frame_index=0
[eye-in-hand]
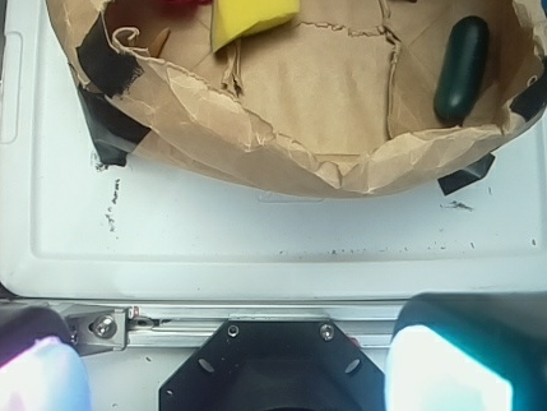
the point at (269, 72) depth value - 28.7 centimeters.
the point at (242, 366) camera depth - 24.3 centimeters.
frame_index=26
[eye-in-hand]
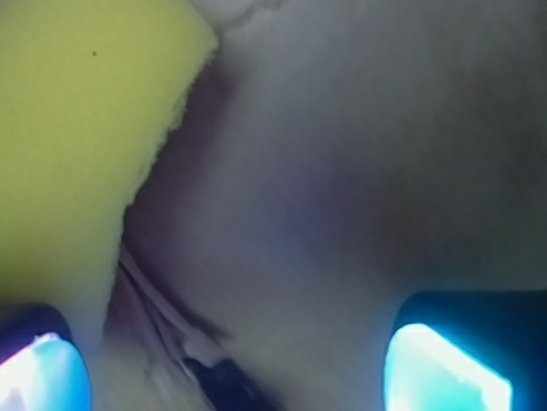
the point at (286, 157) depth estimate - 8.8 centimeters.
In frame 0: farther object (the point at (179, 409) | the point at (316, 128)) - The point at (316, 128).
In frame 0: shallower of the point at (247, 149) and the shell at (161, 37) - The point at (247, 149).
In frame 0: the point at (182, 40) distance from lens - 28.4 centimeters.
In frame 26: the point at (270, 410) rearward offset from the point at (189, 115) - 2.0 centimeters.
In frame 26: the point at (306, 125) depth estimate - 8.7 centimeters.
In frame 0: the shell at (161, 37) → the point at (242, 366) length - 21.9 centimeters.
